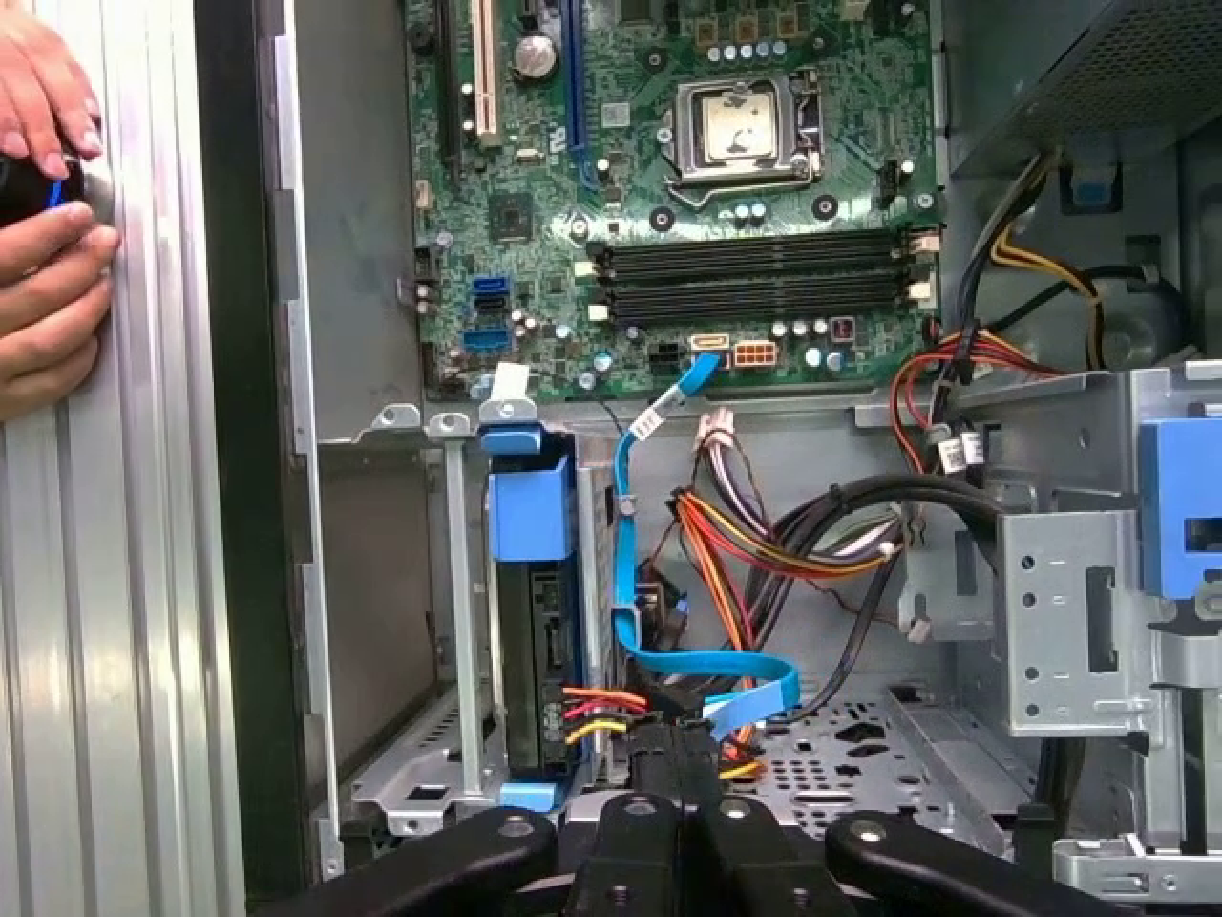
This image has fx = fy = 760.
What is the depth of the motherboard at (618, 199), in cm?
35.7
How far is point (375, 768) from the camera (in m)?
0.261
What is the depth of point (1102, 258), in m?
0.347
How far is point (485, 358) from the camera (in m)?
0.369
